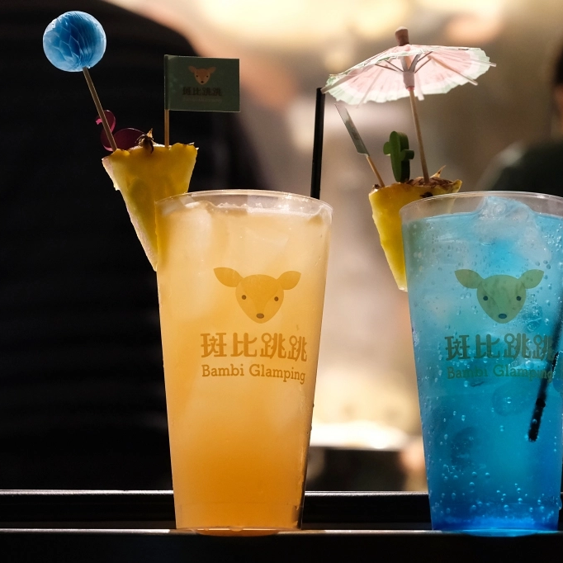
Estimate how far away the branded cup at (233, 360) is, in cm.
83.9
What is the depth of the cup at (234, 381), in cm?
83.9
